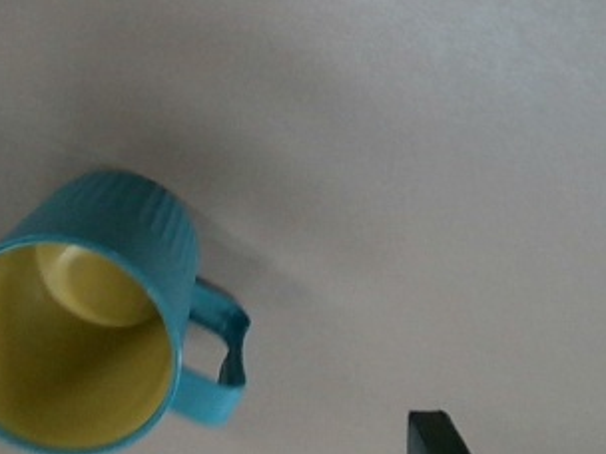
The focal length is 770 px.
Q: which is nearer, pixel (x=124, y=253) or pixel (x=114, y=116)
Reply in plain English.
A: Should be pixel (x=124, y=253).
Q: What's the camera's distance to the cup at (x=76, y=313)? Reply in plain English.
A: 34.5 cm or so.
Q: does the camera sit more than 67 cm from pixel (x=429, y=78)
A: No
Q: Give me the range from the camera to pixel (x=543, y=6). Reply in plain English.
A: Roughly 31.0 cm from the viewpoint.
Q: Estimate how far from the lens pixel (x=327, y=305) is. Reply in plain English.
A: It's roughly 35.0 cm from the lens.
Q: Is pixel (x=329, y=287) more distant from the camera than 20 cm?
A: Yes
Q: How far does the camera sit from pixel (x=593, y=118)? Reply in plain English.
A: About 32.5 cm.
